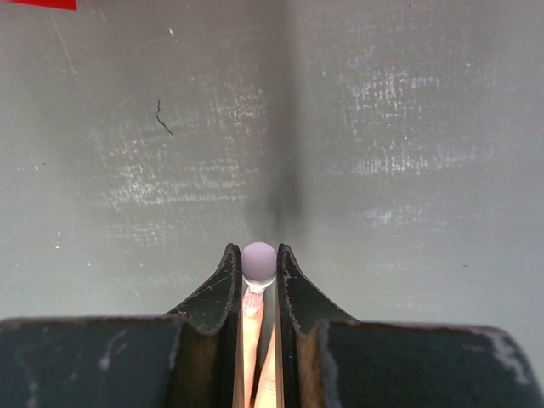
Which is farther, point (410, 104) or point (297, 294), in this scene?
point (410, 104)

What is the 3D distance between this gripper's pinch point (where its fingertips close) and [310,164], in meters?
0.046

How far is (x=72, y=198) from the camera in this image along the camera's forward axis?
0.577 ft

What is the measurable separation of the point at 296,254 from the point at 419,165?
0.244 feet

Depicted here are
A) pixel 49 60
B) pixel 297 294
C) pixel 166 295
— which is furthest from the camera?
pixel 166 295

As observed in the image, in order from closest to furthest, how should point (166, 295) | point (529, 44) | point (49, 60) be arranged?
point (529, 44), point (49, 60), point (166, 295)

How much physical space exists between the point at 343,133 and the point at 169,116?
0.079 m

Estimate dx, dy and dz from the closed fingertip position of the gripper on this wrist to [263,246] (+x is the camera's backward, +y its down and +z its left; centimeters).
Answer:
(1.3, -0.4, 0.0)

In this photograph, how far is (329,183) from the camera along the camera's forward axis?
158 millimetres

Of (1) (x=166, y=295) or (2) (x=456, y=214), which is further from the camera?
(1) (x=166, y=295)

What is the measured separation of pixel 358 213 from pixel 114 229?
0.427 ft

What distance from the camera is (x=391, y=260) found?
17.2 centimetres

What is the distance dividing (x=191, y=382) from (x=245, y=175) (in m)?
0.133

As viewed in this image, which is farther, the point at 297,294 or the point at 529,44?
the point at 529,44

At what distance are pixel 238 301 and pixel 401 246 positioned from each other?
4.38 inches

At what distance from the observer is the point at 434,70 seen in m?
0.133

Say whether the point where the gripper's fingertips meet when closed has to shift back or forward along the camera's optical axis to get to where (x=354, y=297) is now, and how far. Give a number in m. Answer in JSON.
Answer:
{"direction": "forward", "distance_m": 0.036}

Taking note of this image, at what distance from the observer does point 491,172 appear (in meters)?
0.148

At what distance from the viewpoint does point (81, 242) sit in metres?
0.188

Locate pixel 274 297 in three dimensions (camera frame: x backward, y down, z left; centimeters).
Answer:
(-8.9, 2.4, -0.1)

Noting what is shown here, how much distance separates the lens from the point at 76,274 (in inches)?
7.83

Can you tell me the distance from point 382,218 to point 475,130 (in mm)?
55

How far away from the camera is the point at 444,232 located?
163 mm

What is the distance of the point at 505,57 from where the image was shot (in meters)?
0.128

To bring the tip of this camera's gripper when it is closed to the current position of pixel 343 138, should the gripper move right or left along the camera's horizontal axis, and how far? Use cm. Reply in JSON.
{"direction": "right", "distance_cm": 3.6}

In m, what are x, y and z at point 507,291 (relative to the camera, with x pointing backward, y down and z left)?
(-0.173, 0.044, -0.123)

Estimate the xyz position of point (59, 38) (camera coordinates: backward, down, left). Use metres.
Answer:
(-0.142, -0.073, 0.092)
